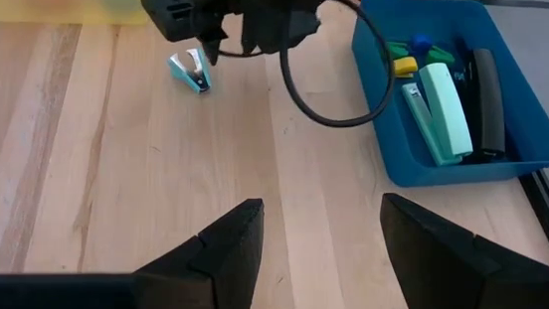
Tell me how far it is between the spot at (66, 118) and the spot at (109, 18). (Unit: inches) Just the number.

6.0

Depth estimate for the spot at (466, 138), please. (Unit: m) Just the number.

0.351

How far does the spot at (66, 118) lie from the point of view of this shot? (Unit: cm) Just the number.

36.4

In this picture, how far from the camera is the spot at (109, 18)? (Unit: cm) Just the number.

42.7

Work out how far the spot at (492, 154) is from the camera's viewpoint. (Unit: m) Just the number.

0.359

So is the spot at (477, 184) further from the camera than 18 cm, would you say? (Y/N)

Y.

